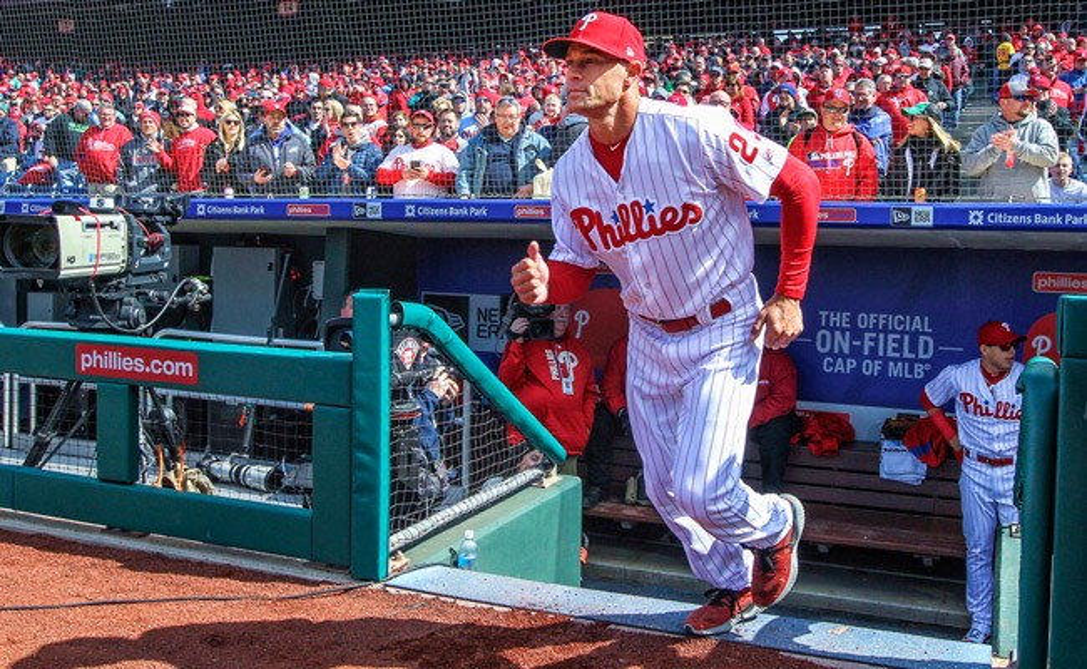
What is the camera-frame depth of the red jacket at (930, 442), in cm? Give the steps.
Edges: (901, 439), (958, 458)
Physical size across the view ≈ 31.8 cm
Apparent size = √((958 − 901)² + (458 − 439)²) = 60 px
Focal length ≈ 1160 px
Distance = focal length × physical size / apparent size = 1160 × 31.8 / 60 = 614.8 cm
